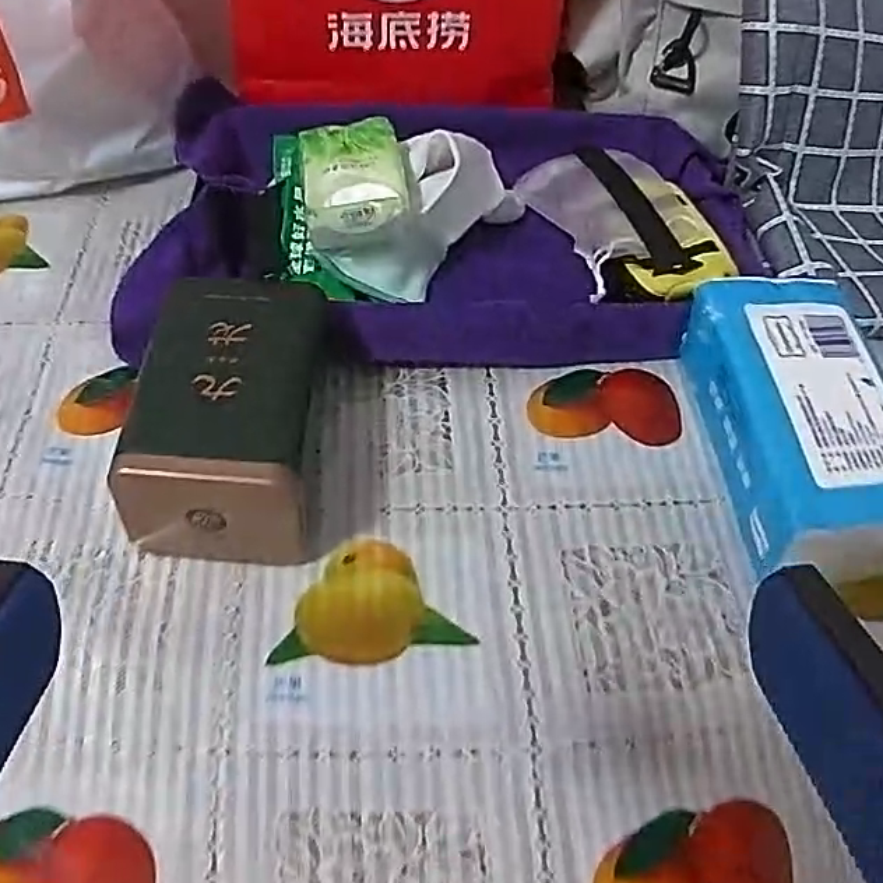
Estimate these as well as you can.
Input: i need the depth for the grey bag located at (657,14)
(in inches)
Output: 22.5 in
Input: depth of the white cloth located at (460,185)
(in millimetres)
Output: 497 mm
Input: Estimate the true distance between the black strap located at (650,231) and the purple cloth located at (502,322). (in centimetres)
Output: 11.5 cm
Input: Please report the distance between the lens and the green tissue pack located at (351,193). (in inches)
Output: 17.8 in
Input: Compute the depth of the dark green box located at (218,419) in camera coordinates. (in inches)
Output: 13.7 in
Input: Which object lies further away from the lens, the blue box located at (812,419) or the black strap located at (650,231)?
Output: the black strap
